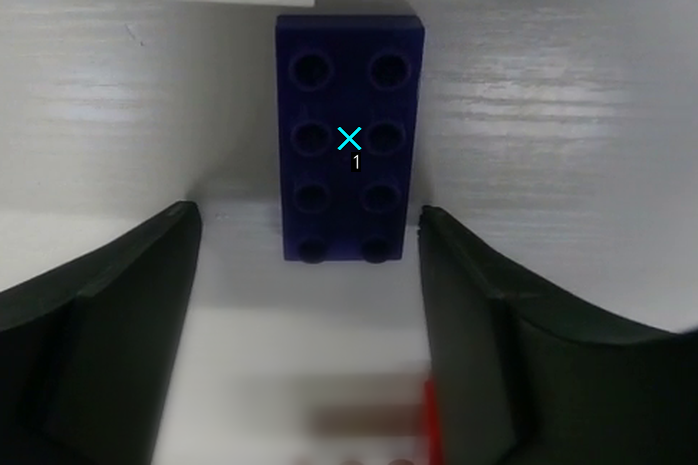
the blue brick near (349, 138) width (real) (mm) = 31
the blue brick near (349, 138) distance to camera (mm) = 129
